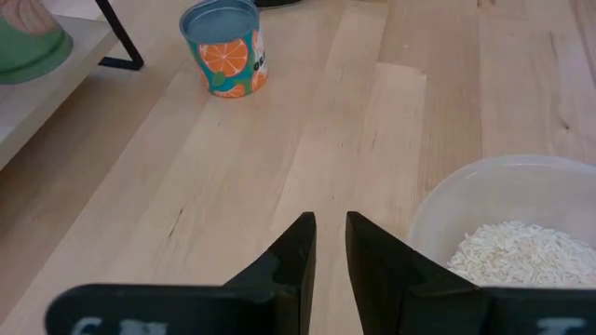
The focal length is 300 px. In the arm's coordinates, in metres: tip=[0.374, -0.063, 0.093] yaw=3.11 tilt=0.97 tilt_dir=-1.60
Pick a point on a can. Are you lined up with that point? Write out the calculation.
Can: at (220, 27)
Going straight down, the gripper lands at: (317, 289)
Offset right in the image ≈ -0.078 m
Offset up in the image ≈ 0.195 m
Image right, in the arm's axes = (cos(yaw), sin(yaw)) = (cos(3.11), sin(3.11)) = (-1.000, 0.032)
Image up, in the arm's axes = (-sin(yaw), cos(yaw)) = (-0.032, -1.000)
Move = offset right · image right + offset up · image up = -0.078 · (-1.000, 0.032) + 0.195 · (-0.032, -1.000) = (0.072, -0.197) m
Target = tip + move = (0.374, -0.063) + (0.072, -0.197) = (0.446, -0.260) m
Distance to move = √(0.072² + (-0.197)²) = 0.210 m
Lined up (within 0.02 m)? 0.210 ≥ 0.02, so no
